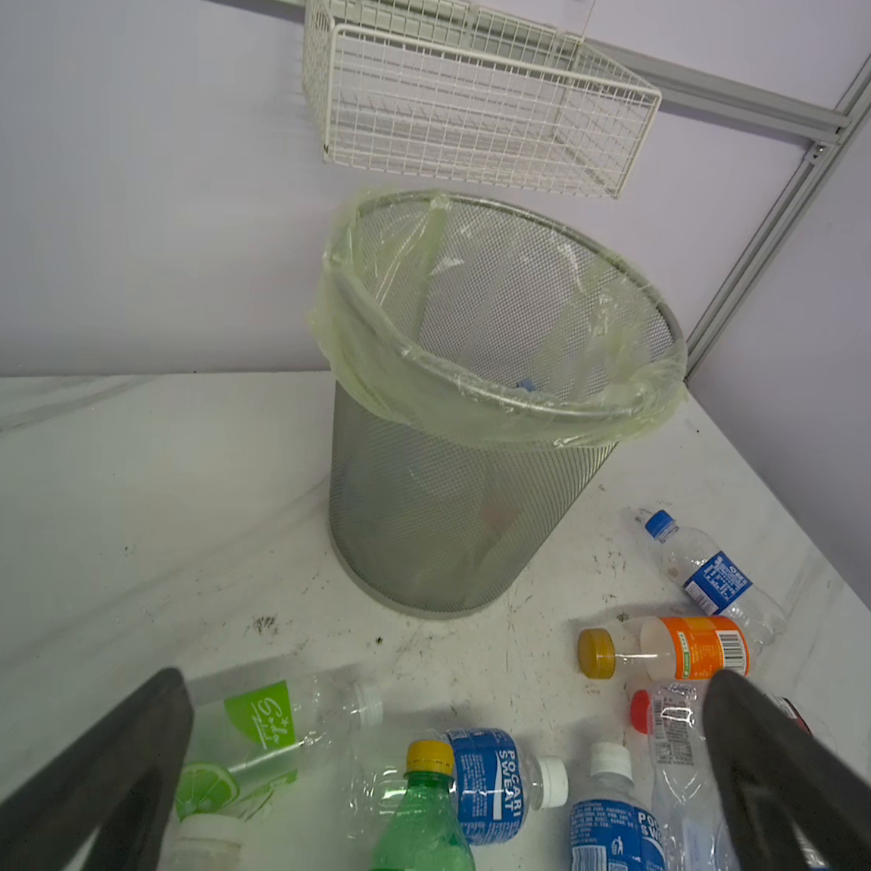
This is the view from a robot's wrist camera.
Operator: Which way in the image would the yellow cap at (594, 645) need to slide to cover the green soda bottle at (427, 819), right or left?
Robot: left
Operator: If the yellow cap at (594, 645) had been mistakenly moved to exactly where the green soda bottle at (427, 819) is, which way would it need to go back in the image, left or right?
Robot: right
